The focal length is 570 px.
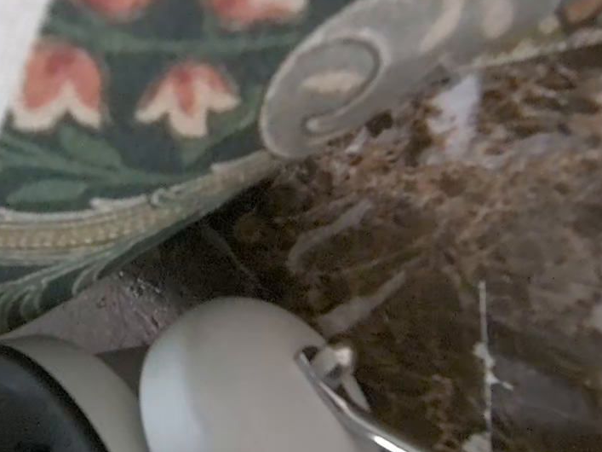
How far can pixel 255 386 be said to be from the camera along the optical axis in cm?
9.4

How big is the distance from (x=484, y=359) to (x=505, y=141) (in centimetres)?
3.6

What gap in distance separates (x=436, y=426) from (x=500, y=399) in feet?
0.044

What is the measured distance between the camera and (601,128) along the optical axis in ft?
0.333

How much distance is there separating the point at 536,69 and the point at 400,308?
1.82 inches

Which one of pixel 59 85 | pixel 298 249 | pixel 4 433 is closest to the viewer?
pixel 59 85

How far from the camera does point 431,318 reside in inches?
4.54

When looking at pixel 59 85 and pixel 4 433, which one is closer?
pixel 59 85

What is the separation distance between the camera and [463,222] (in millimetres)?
112

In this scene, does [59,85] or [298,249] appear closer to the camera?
[59,85]

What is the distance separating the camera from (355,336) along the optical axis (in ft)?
0.406

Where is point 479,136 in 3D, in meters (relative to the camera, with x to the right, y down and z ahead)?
(0.031, -0.015, 0.111)

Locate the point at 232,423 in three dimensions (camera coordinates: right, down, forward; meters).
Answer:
(-0.011, 0.030, 0.090)

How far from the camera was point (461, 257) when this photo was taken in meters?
0.112

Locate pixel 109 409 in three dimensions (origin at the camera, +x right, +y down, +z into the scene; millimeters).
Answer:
(-33, 30, 93)

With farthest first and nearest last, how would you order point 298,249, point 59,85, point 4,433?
point 298,249 → point 4,433 → point 59,85

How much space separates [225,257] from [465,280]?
0.191 ft

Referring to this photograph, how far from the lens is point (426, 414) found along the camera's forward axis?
4.55 inches

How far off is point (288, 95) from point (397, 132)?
0.161ft

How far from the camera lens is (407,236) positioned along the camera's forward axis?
4.64 inches

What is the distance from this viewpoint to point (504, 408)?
108 mm

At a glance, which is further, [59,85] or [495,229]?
[495,229]
